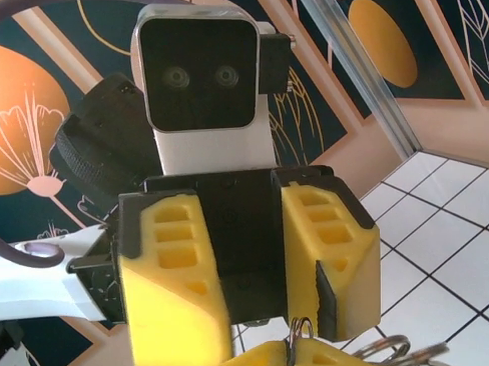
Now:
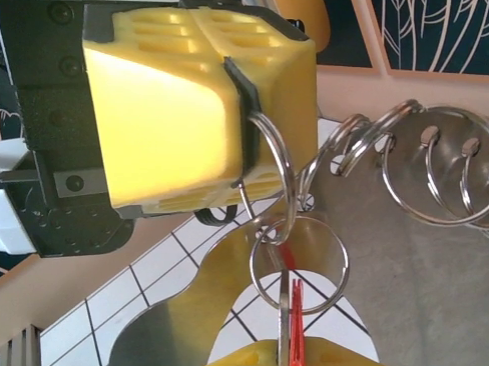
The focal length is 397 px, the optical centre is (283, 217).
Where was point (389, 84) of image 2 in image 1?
[485, 115]
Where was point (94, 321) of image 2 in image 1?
hidden
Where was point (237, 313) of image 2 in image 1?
out of view
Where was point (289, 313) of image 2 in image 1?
moved
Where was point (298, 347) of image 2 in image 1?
on the gripper
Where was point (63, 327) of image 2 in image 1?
hidden
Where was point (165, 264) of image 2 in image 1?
hidden
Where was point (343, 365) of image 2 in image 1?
on the gripper
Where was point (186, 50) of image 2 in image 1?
moved
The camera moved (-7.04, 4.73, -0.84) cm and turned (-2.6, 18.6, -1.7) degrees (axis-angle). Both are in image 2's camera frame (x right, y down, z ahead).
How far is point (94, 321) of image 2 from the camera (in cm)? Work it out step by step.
In image 1: hidden, so can't triangulate
Depth ≈ 67.7 cm
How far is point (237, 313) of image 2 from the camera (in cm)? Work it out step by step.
In image 1: out of view, so can't triangulate
Depth ≈ 54.3 cm
